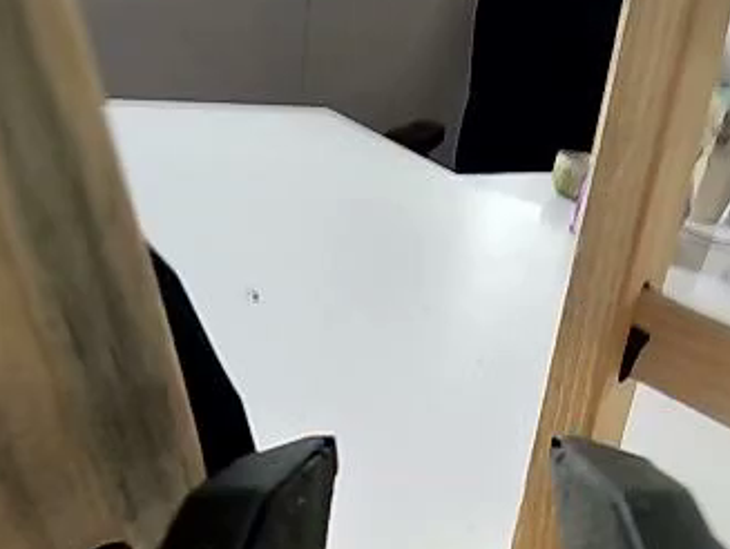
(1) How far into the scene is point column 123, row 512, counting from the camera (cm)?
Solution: 8.1
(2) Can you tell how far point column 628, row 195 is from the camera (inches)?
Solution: 6.2
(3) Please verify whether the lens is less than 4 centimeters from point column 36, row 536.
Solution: no
